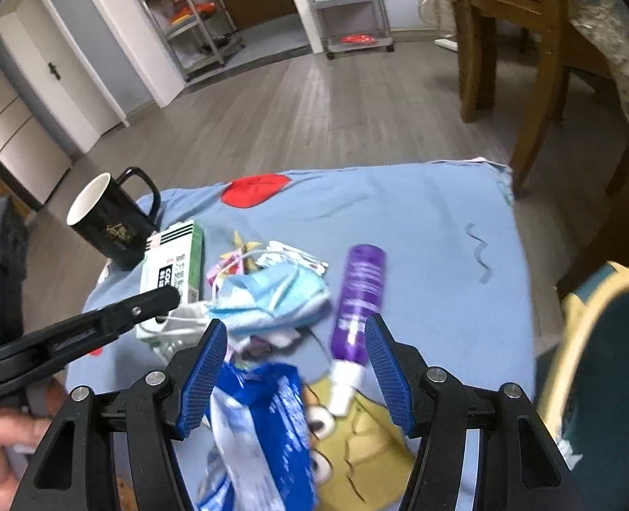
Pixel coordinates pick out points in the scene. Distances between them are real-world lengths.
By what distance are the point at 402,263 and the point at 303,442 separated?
0.157 m

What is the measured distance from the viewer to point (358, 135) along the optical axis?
72.1 centimetres

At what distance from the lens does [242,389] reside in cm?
16.5

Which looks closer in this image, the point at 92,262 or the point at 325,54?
the point at 92,262

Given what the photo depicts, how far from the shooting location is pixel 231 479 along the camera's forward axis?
0.117 meters

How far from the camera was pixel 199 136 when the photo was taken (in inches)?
39.73

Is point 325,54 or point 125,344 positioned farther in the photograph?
point 325,54

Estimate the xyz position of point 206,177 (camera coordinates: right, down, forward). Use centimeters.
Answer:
(-34.2, -24.9, 81.0)

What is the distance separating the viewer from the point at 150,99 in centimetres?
150.6

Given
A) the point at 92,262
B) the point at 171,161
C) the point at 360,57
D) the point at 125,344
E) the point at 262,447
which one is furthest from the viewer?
the point at 360,57

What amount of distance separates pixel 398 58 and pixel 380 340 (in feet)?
4.390

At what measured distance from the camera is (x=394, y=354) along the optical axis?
3.52 inches

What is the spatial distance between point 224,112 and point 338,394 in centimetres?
124.2

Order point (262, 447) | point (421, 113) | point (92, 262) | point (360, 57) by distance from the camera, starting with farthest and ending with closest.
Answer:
point (360, 57) → point (92, 262) → point (421, 113) → point (262, 447)

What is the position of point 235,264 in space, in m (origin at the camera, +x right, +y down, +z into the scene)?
(-0.073, 0.009, 0.249)

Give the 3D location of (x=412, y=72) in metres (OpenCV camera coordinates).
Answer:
(0.403, -0.725, 0.879)

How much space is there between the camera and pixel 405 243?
9.16 inches

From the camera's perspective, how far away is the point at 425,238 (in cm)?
22.7

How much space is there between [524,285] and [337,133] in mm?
688

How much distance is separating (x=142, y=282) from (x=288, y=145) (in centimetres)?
64.1

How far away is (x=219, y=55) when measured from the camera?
1591 millimetres

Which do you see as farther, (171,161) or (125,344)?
(171,161)

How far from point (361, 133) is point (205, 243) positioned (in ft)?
1.959
